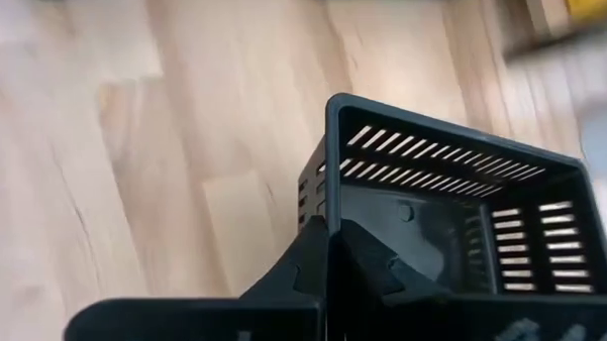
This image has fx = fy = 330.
> Compare the lifted black basket located at 454,216 with the point at 284,196: which one is closer to the camera? Answer in a sentence.
Of the lifted black basket located at 454,216 and the point at 284,196, the camera is closer to the lifted black basket located at 454,216.
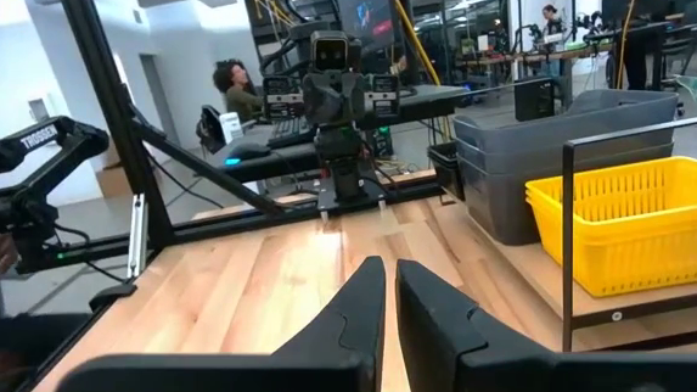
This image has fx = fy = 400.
> Compare the point at 439,364 with the point at 439,46: which one is closer to the camera? Answer in a sentence.
Of the point at 439,364 and the point at 439,46, the camera is closer to the point at 439,364.
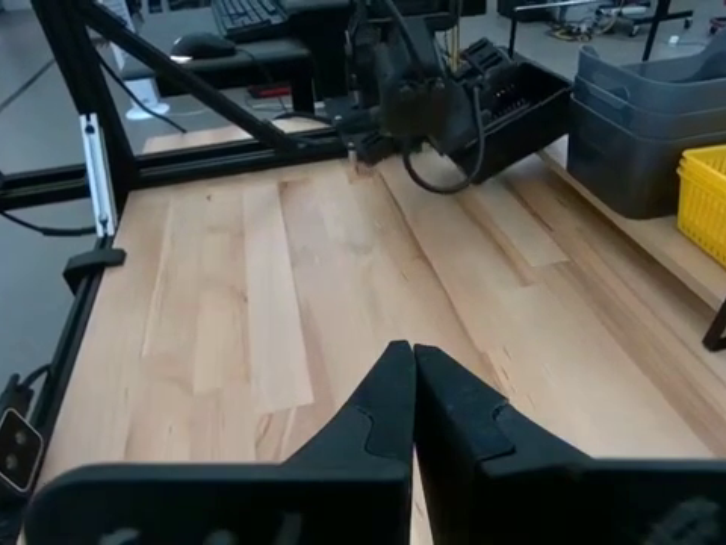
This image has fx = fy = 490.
> Compare the point at 179,389 with the point at 428,159: which one is closer to the camera? Answer in a sentence.
Of the point at 179,389 and the point at 428,159, the camera is closer to the point at 179,389.
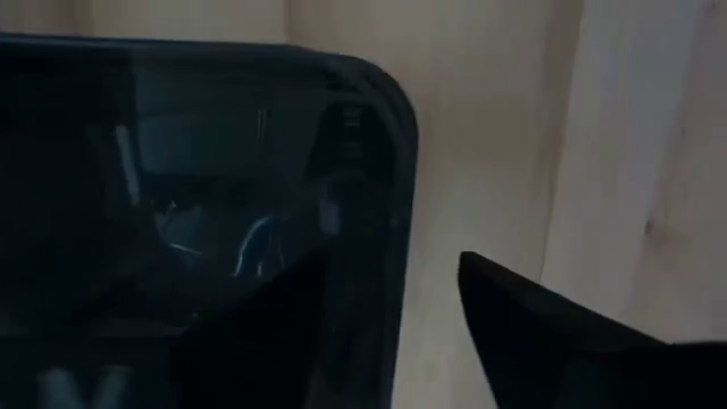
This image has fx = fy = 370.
> Compare the black screen located at 206,193 with the point at 550,314: which one is closer to the camera? Answer in a sentence.
Of the black screen located at 206,193 and the point at 550,314, the camera is closer to the point at 550,314.
